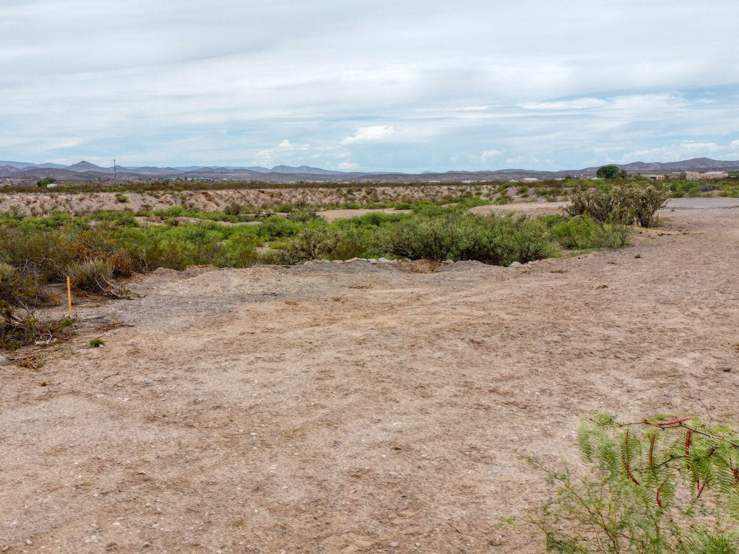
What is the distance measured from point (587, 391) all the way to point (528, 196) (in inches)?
1894

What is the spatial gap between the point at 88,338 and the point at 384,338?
3530 mm

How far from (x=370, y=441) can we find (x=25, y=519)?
2339 mm

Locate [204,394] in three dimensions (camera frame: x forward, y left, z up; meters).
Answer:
(6.00, 1.48, -1.06)

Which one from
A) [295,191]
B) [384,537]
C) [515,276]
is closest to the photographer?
[384,537]

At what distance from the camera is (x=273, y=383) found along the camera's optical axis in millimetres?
6302

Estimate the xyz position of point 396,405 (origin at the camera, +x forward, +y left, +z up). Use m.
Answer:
(5.75, -0.22, -1.09)

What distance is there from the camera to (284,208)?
43.3 metres

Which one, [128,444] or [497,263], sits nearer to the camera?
[128,444]

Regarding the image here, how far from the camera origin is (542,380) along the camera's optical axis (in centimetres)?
645

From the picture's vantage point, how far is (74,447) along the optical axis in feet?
15.8

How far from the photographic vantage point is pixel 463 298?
10.3 m

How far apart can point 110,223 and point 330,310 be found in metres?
20.2

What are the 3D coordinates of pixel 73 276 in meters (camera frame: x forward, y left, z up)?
(10.34, 4.63, 0.00)

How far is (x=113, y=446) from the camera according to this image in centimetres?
485

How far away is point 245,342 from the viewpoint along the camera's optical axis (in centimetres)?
778

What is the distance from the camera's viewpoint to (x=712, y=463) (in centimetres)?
260

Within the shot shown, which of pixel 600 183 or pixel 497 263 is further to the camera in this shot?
pixel 600 183

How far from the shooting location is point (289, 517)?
12.9 feet

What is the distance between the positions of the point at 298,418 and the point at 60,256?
7.16 meters

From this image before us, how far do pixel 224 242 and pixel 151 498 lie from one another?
56.7ft

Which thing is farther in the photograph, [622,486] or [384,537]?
[384,537]

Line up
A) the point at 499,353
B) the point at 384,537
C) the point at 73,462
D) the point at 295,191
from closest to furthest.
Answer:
1. the point at 384,537
2. the point at 73,462
3. the point at 499,353
4. the point at 295,191
